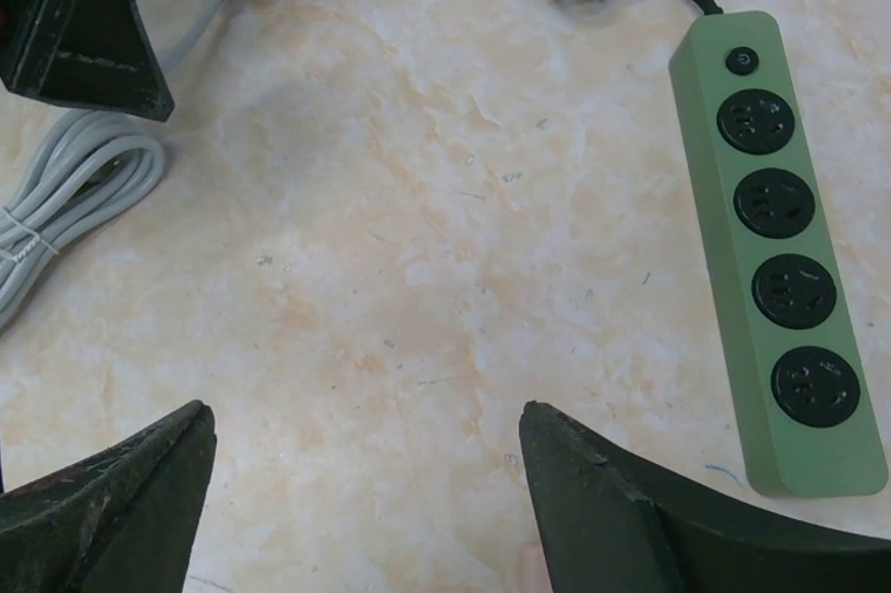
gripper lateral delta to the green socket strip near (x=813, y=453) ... Right by 0.19 m.
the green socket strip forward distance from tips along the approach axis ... 0.05 m.
